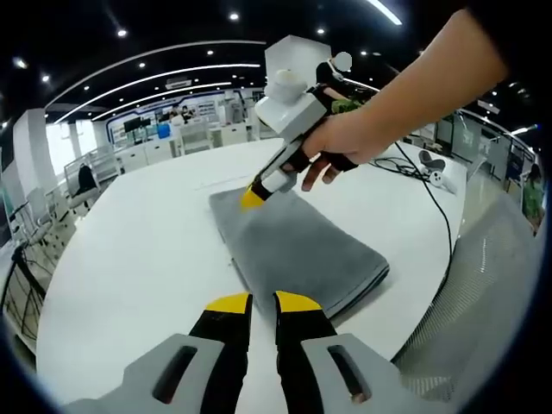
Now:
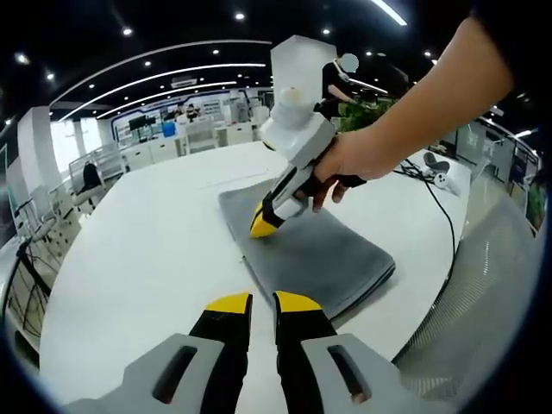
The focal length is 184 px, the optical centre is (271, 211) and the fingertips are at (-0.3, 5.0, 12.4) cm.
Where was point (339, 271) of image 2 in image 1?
[330, 273]
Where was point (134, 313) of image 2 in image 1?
[130, 315]
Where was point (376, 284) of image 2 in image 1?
[370, 286]
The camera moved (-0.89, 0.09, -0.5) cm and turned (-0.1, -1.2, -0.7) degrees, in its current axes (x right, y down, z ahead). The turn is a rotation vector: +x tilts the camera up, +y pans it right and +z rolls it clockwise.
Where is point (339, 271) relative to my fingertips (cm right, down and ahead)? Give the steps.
Same point in image 1: (330, 273)
Lens distortion: small
Corrected for the turn = (330, 273) rotated by (0.1, 1.2, 0.7) degrees = (333, 274)
Shift in x = 333 - 339 = -6 px, too small to triangulate
Estimated depth ≈ 22.4 cm
Right of the camera ≈ 9.0 cm
Down from the camera ≈ 7.9 cm
Offset = (right, down, depth) - fingertips = (9.0, 7.9, 22.4) - (-0.3, 5.0, 12.4) = (9.3, 2.9, 10.0) cm
Would the fingertips close on that exact spot? no
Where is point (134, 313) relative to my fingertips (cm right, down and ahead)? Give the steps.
Same point in image 1: (130, 315)
Lens distortion: too large to triangulate
Estimated depth ≈ 17.1 cm
Right of the camera ≈ -19.0 cm
Down from the camera ≈ 14.1 cm
Offset = (right, down, depth) - fingertips = (-19.0, 14.1, 17.1) - (-0.3, 5.0, 12.4) = (-18.7, 9.1, 4.7) cm
Would the fingertips close on that exact spot? no
